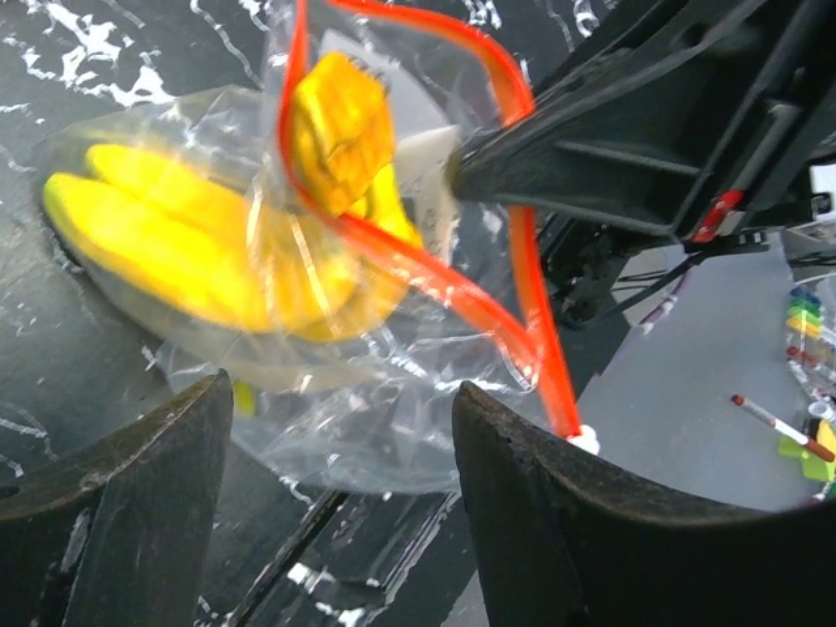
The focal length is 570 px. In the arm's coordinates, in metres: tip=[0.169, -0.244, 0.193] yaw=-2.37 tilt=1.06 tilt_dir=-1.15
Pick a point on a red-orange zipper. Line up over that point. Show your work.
Red-orange zipper: pixel (418, 268)
Spot straight below the gripper: (169, 378)
Gap right in the image ≈ 0.049 m
Gap up in the image ≈ 0.040 m
Image right, in the arm's axes = (cos(yaw), sin(yaw)) = (cos(-2.37), sin(-2.37)) = (-0.717, -0.697)
Image up, in the arm's axes = (-sin(yaw), cos(yaw)) = (0.697, -0.717)
Move = gap right × image right + gap up × image up = 0.049 × (-0.717, -0.697) + 0.040 × (0.697, -0.717) = (-0.007, -0.063) m
Goal = tip + move = (0.169, -0.244) + (-0.007, -0.063) = (0.162, -0.307) m
Distance to move = √((-0.007)² + (-0.063)²) = 0.063 m
Lined up to begin with (within 0.02 m)? 0.063 ≥ 0.02, so no
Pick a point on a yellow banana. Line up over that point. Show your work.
Yellow banana: pixel (182, 247)
Spot straight below the gripper: (169, 378)
Gap right in the image ≈ -0.014 m (measured parallel to the ground, though from here the point appears right of the landing spot)
Gap up in the image ≈ 0.057 m
Image right, in the arm's axes = (cos(yaw), sin(yaw)) = (cos(-2.37), sin(-2.37)) = (-0.717, -0.697)
Image up, in the arm's axes = (-sin(yaw), cos(yaw)) = (0.697, -0.717)
Move = gap right × image right + gap up × image up = -0.014 × (-0.717, -0.697) + 0.057 × (0.697, -0.717) = (0.050, -0.031) m
Goal = tip + move = (0.169, -0.244) + (0.050, -0.031) = (0.219, -0.275) m
Distance to move = √(0.050² + (-0.031)²) = 0.059 m
Lined up to begin with (within 0.02 m)? 0.059 ≥ 0.02, so no
